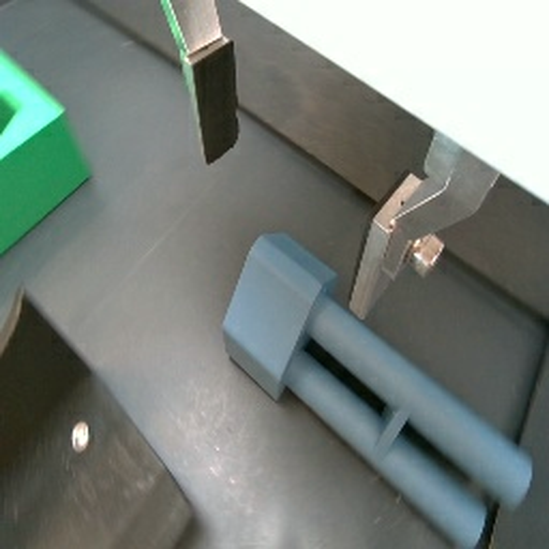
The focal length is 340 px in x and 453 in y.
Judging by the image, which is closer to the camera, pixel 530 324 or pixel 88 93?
pixel 530 324

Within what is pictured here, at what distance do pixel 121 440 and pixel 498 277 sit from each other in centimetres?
25.5

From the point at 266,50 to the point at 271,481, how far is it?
0.26 meters

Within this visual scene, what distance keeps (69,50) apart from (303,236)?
13.04 inches

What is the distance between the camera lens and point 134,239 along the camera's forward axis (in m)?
0.26

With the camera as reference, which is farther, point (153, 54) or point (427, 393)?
point (153, 54)

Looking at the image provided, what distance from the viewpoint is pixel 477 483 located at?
0.604ft

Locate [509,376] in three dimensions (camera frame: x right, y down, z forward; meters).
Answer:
(0.153, 0.048, 0.210)

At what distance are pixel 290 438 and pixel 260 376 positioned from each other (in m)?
0.03

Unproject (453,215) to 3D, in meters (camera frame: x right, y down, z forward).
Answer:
(0.053, -0.013, 0.095)

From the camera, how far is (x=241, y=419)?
20.2 cm

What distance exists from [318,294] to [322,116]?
0.501ft

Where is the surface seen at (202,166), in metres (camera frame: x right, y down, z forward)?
(-0.058, -0.072, 0.295)

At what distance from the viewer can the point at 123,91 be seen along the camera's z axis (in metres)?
0.34

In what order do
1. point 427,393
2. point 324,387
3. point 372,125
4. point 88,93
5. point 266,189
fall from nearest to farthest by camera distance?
1. point 427,393
2. point 324,387
3. point 372,125
4. point 266,189
5. point 88,93

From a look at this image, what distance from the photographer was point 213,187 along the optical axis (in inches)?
11.17

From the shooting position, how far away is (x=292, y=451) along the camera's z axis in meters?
0.19

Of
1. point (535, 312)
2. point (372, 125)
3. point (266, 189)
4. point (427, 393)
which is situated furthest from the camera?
point (266, 189)

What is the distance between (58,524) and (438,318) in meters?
0.24

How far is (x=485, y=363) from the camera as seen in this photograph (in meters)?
0.21

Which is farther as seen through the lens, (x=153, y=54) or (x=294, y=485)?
(x=153, y=54)

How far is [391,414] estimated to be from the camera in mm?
169

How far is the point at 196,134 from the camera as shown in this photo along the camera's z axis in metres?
0.31
